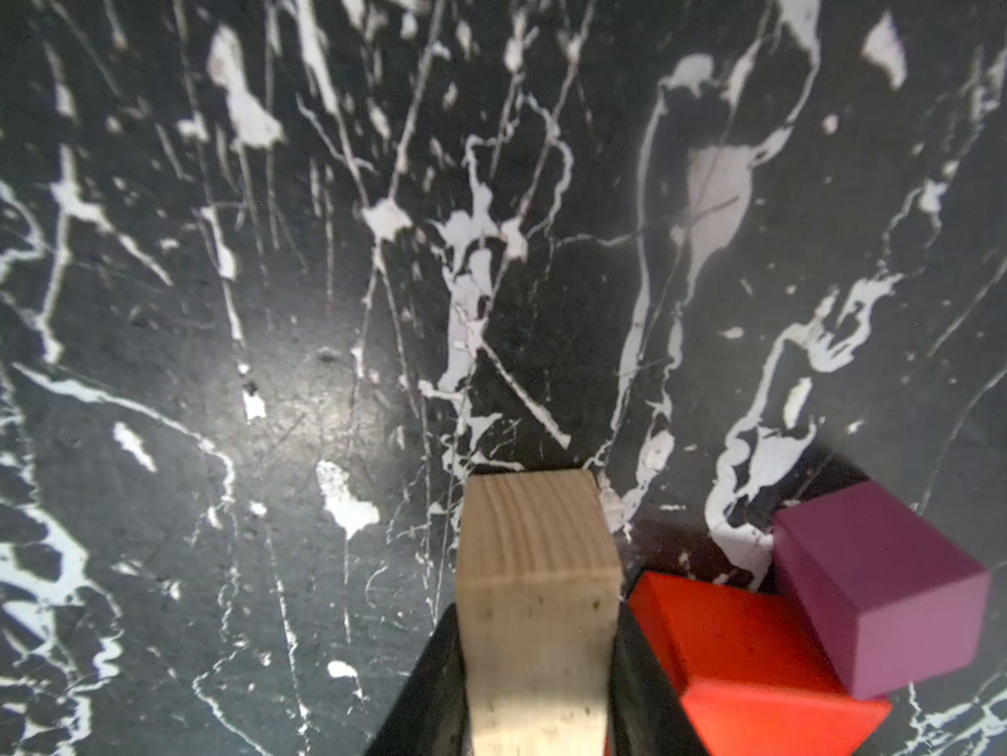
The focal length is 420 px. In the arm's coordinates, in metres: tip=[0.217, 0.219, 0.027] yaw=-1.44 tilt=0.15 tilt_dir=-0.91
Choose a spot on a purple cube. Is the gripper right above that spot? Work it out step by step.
Purple cube: pixel (880, 584)
Going straight down, the gripper lands at: (568, 627)
Error right in the image ~ 0.065 m
Error up in the image ~ 0.013 m
Image right, in the arm's axes = (cos(yaw), sin(yaw)) = (cos(-1.44), sin(-1.44)) = (0.130, -0.991)
Image up, in the arm's axes = (-sin(yaw), cos(yaw)) = (0.991, 0.130)
Move = error right * image right + error up * image up = 0.065 * (0.130, -0.991) + 0.013 * (0.991, 0.130) = (0.021, -0.063) m
Goal = tip + move = (0.217, 0.219) + (0.021, -0.063) = (0.238, 0.156) m
Distance to move = sqrt(0.021**2 + (-0.063)**2) = 0.066 m
Lined up (within 0.02 m)? 0.066 >= 0.02, so no
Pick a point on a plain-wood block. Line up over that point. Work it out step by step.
Plain-wood block: pixel (537, 574)
Going straight down, the gripper lands at: (568, 627)
Error right in the image ~ -0.009 m
Error up in the image ~ 0.026 m
Image right, in the arm's axes = (cos(yaw), sin(yaw)) = (cos(-1.44), sin(-1.44)) = (0.130, -0.991)
Image up, in the arm's axes = (-sin(yaw), cos(yaw)) = (0.991, 0.130)
Move = error right * image right + error up * image up = -0.009 * (0.130, -0.991) + 0.026 * (0.991, 0.130) = (0.025, 0.012) m
Goal = tip + move = (0.217, 0.219) + (0.025, 0.012) = (0.242, 0.231) m
Distance to move = sqrt(0.025**2 + 0.012**2) = 0.028 m
Lined up before moving (within 0.02 m)? 0.028 >= 0.02, so no
